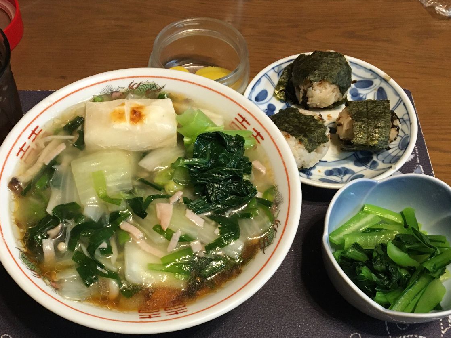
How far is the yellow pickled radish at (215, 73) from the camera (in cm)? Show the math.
Edges: (197, 70), (229, 73)
True size ≈ 3.0 cm
Size in the image = sqrt((229 - 197)^2 + (73 - 70)^2) = 32 px
Focal length ≈ 550 px
Distance from the camera = focal length * true size / size in the image = 550 * 3.0 / 32 = 51.6 cm
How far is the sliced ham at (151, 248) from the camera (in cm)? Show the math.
Edges: (137, 240), (161, 256)
True size ≈ 2.1 cm
Size in the image = sqrt((161 - 137)^2 + (256 - 240)^2) = 29 px
Distance from the camera = focal length * true size / size in the image = 550 * 2.1 / 29 = 39.8 cm
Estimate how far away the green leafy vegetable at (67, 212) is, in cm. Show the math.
Edges: (52, 213), (81, 213)
True size ≈ 2.2 cm
Size in the image = 81 - 52 = 29 px
Distance from the camera = focal length * true size / size in the image = 550 * 2.2 / 29 = 41.7 cm
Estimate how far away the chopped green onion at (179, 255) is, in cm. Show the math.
Edges: (161, 261), (193, 251)
True size ≈ 2.4 cm
Size in the image = sqrt((193 - 161)^2 + (261 - 251)^2) = 34 px
Distance from the camera = focal length * true size / size in the image = 550 * 2.4 / 34 = 38.8 cm
